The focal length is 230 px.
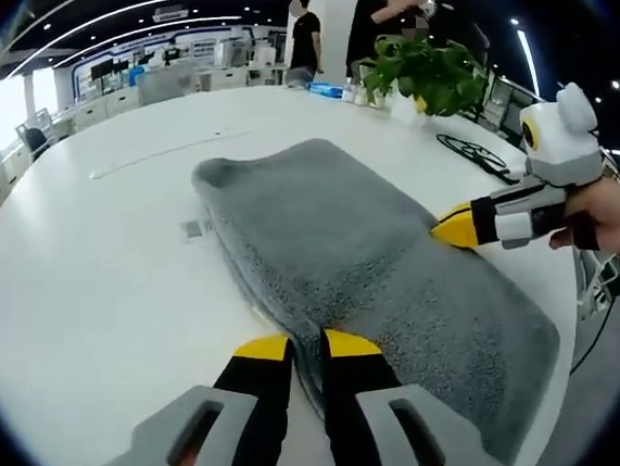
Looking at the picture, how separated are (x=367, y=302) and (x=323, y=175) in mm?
135

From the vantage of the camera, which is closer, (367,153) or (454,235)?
(454,235)

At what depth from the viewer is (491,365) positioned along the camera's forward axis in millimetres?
94

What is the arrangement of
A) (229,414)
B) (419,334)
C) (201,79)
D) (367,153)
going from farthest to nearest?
(201,79), (367,153), (419,334), (229,414)

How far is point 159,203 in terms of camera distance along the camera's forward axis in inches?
7.90

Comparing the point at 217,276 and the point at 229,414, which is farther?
the point at 217,276

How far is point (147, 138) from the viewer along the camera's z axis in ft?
1.113

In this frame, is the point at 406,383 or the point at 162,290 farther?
the point at 162,290

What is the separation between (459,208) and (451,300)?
9.4 centimetres

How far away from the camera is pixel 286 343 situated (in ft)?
0.310

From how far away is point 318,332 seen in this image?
11.2 cm

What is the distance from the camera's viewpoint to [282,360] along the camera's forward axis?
3.22 inches

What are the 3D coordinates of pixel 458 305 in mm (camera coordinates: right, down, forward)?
(102, 51, 129)

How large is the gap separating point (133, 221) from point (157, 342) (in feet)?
0.440

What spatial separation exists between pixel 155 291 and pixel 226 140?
270 mm

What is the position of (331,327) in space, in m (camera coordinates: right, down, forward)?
(0.011, 0.051, 0.117)

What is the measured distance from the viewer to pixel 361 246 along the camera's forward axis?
160 millimetres

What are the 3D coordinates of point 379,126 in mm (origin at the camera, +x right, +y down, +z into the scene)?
(161, -248, 480)

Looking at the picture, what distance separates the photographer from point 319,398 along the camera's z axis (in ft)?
0.311

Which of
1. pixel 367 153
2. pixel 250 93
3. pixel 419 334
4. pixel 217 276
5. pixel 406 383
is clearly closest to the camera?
pixel 406 383

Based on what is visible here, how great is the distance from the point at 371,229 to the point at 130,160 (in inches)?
14.47

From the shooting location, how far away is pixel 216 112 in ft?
1.518

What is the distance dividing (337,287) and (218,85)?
2663mm
